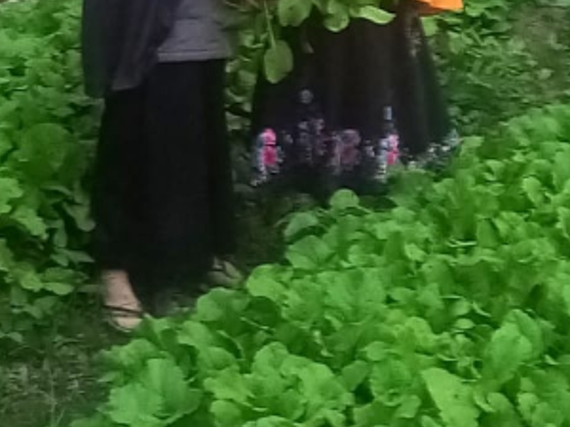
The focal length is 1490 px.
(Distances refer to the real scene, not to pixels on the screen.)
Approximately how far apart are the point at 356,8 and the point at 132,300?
1.14m

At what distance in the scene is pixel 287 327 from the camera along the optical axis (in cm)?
352

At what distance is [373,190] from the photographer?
4789 mm

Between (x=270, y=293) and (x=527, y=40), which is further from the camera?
(x=527, y=40)

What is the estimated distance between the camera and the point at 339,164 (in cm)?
476

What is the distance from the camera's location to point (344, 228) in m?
4.06

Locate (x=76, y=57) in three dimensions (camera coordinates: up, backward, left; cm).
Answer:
(52, -502, 69)

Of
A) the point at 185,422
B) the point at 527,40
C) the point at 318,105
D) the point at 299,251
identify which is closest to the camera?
the point at 185,422

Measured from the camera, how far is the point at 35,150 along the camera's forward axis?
15.2ft

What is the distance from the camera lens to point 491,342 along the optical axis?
132 inches

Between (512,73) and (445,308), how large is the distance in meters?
2.54

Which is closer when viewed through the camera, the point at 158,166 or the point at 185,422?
the point at 185,422

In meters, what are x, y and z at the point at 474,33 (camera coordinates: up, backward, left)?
(0.74, -6.02, -0.77)

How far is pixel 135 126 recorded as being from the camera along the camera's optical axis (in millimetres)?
4459

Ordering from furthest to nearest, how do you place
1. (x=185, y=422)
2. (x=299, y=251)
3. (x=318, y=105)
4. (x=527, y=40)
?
(x=527, y=40)
(x=318, y=105)
(x=299, y=251)
(x=185, y=422)

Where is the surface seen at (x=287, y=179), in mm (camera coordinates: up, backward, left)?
(111, -4836, -10)

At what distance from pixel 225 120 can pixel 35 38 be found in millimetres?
870

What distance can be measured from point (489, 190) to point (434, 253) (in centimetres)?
34

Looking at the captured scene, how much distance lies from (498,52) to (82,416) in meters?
2.52

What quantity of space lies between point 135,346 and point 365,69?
140 cm

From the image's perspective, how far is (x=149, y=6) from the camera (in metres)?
4.20

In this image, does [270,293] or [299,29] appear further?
[299,29]

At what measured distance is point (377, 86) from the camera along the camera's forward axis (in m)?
4.67
